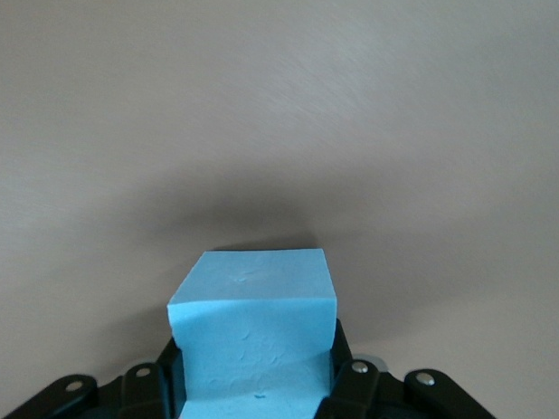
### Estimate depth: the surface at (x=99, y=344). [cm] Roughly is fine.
~19 cm

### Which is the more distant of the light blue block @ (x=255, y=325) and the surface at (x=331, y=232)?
The surface at (x=331, y=232)

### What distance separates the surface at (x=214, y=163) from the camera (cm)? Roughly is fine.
~17 cm

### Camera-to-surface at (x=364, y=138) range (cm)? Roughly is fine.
~16 cm

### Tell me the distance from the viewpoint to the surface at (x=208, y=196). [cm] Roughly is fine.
~17 cm

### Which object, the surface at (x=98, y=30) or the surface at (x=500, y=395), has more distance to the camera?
The surface at (x=500, y=395)

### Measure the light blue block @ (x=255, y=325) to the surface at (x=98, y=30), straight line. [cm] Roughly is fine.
~15 cm

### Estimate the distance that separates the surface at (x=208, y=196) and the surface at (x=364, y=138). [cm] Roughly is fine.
~8 cm

